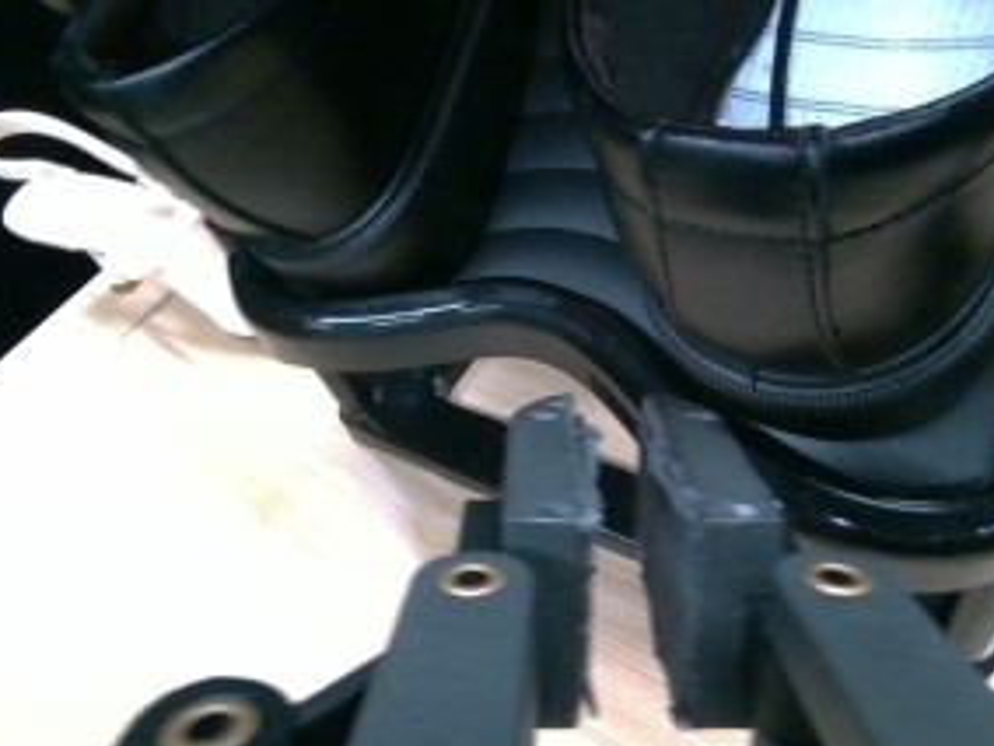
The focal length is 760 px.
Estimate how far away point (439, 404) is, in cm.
33.0
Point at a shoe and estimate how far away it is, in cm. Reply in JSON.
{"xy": [316, 113], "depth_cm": 17.9}
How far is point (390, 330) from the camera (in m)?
0.222
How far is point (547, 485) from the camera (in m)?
0.090
